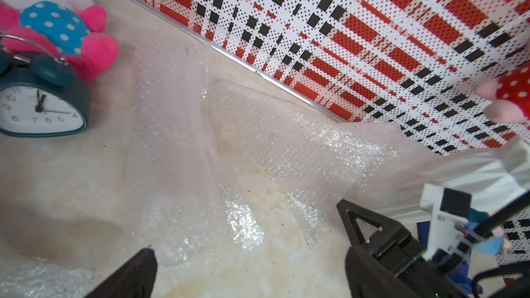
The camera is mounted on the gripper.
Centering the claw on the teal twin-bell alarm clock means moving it 23 centimetres to the left and 3 centimetres up.
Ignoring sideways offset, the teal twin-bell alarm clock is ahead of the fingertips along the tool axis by 15 centimetres.
